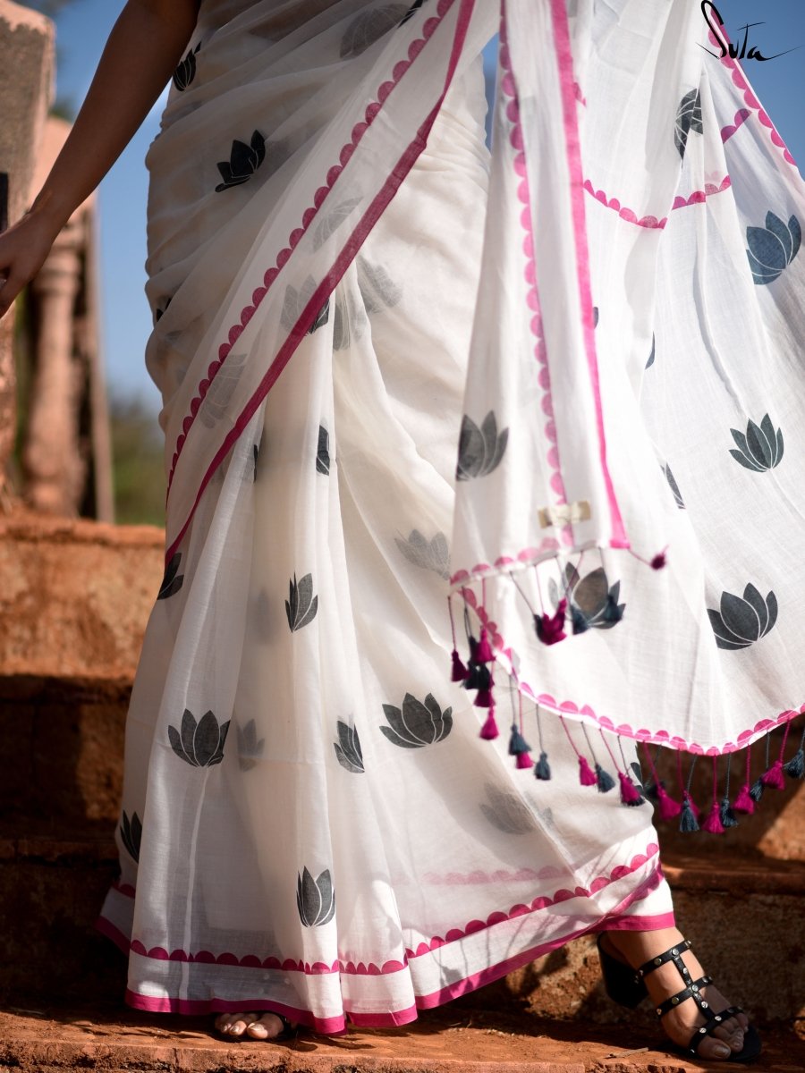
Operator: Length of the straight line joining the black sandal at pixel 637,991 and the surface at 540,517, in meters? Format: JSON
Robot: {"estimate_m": 0.56}
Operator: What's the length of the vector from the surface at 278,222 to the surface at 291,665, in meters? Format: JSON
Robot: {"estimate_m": 0.41}
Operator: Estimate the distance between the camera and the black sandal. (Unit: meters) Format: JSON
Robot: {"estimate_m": 1.66}
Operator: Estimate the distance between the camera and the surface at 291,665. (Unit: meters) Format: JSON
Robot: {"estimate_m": 1.55}
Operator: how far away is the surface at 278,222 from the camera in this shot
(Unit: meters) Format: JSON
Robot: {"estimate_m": 1.55}
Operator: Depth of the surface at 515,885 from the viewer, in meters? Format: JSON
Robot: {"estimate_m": 1.59}
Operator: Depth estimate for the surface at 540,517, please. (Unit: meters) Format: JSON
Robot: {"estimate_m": 1.38}
